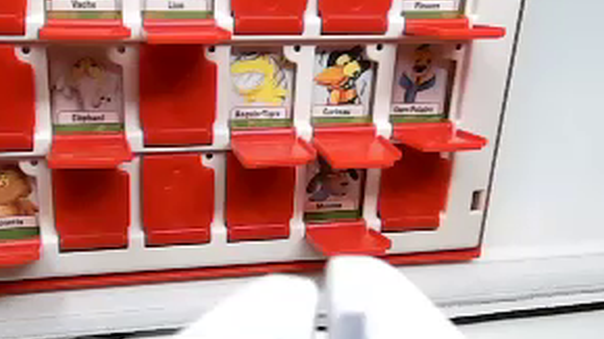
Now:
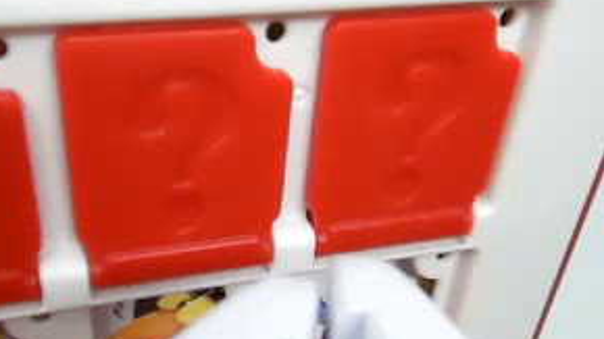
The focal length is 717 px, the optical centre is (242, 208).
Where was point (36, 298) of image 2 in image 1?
[301, 30]
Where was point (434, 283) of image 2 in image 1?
[456, 67]
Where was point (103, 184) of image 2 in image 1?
out of view
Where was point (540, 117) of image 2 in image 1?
out of view
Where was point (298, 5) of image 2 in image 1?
out of view
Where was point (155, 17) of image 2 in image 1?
out of view
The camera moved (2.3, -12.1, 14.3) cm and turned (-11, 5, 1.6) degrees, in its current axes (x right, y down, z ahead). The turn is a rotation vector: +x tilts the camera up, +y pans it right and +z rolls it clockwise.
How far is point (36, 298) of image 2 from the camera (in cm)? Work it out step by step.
Same point in image 1: (301, 30)
Lens distortion: small
Without the rotation = (301, 30) rotated by (11, -5, -1.6) degrees = (233, -125)
Disparity in y = -125 - 298 = -423 px
Pixels from centre = -125 - 208 = -333 px
Depth = (focal length * move down - pixels from centre * move ahead) / disparity = (717 * (-12.1) - (-333) * 14.3) / (-423) = (-8675.7 - (-4761.9)) / (-423) = -3913.8 / (-423) = 9.3 cm
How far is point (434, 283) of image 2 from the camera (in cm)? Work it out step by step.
Same point in image 1: (456, 67)
Lens distortion: small
Without the rotation = (456, 67) rotated by (11, -5, -1.6) degrees = (394, -84)
Disparity in y = -84 - 283 = -367 px
Pixels from centre = -84 - 208 = -292 px
Depth = (focal length * move down - pixels from centre * move ahead) / disparity = (717 * (-12.1) - (-292) * 14.3) / (-367) = (-8675.7 - (-4175.6)) / (-367) = -4500.1 / (-367) = 12.3 cm
